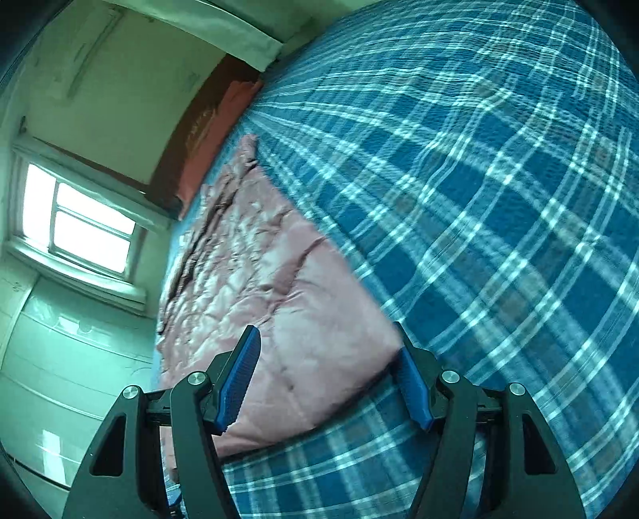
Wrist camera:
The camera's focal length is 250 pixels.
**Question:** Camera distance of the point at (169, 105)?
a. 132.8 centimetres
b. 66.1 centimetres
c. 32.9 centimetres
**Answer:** a.

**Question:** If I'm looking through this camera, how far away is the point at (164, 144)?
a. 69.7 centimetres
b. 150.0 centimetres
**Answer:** b.

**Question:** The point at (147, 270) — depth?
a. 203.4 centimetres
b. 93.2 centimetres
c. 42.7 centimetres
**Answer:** a.

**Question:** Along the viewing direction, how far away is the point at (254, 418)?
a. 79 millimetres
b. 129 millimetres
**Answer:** b.

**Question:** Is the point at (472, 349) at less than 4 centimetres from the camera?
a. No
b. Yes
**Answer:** a.

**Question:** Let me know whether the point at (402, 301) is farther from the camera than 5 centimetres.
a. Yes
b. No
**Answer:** a.

